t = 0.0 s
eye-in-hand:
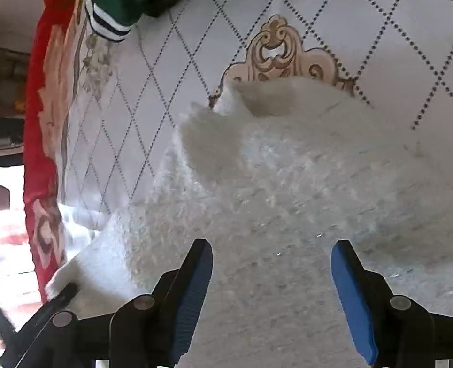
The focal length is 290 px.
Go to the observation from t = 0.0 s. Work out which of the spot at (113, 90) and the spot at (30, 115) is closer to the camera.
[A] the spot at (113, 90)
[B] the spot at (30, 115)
[A] the spot at (113, 90)

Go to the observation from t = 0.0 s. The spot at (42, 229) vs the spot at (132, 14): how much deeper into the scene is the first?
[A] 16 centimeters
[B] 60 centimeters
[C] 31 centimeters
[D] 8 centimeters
[C] 31 centimeters

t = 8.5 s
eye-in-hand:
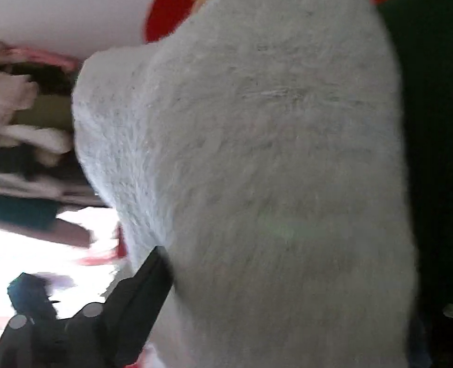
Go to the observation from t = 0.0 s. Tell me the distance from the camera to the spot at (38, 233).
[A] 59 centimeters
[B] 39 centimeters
[A] 59 centimeters

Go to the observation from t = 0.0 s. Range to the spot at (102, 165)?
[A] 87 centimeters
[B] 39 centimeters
[B] 39 centimeters

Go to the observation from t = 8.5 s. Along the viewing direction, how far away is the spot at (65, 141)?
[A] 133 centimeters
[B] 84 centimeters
[A] 133 centimeters

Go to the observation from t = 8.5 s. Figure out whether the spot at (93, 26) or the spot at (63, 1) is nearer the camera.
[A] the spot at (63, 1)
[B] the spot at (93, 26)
[A] the spot at (63, 1)

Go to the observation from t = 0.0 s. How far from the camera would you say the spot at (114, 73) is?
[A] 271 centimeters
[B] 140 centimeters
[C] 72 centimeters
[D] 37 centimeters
[D] 37 centimeters

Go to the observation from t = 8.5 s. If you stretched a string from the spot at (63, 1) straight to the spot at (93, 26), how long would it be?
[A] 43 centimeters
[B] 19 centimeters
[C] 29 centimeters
[B] 19 centimeters

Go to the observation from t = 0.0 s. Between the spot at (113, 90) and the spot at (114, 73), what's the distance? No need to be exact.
3 centimeters

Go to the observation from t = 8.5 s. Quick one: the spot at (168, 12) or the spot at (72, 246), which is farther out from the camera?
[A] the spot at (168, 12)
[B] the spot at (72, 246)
[B] the spot at (72, 246)

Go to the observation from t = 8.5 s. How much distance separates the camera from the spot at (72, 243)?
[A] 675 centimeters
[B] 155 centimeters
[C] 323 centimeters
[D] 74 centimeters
[B] 155 centimeters

